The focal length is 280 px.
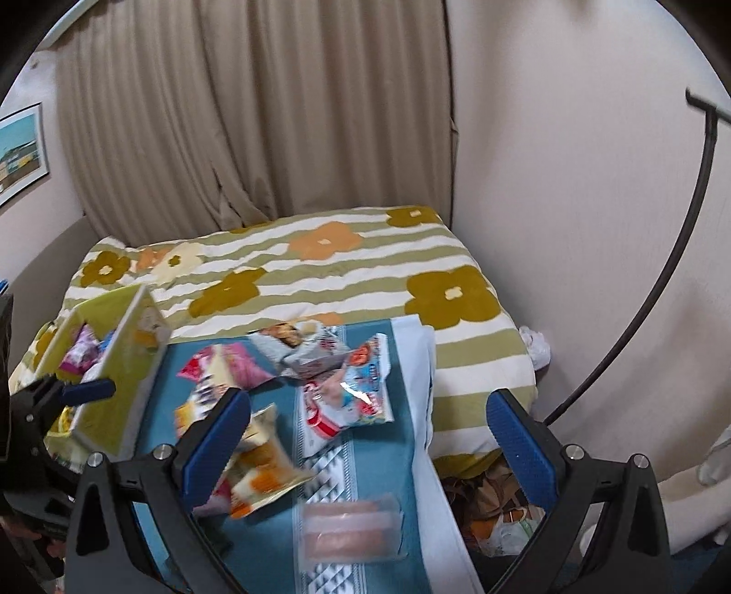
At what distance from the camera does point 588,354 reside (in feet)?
1.726

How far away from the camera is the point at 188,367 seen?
32.2 centimetres

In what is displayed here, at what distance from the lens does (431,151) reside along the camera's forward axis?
113.5cm

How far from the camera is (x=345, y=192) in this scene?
51.70 inches

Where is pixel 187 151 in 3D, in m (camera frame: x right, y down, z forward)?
(-0.898, -0.802, 1.019)

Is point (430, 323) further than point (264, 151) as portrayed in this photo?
No

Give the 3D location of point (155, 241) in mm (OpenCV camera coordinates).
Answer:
(-1277, -430, 1301)

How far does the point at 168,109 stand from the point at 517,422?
1656 millimetres

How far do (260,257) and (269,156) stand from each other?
0.580 metres

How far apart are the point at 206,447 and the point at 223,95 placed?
4.867ft

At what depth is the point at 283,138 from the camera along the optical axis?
3.588 ft

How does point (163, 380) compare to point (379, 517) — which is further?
point (163, 380)

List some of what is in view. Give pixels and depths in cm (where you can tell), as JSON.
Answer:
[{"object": "green-and-white striped bedcover", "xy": [366, 274], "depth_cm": 84.8}, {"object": "lime-green box", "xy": [114, 365]}]

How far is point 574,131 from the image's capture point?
43.9 centimetres

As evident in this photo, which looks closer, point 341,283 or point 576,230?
point 576,230

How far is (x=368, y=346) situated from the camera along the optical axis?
0.322 metres

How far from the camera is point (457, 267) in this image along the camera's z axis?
81.8 centimetres

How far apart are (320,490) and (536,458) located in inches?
10.18
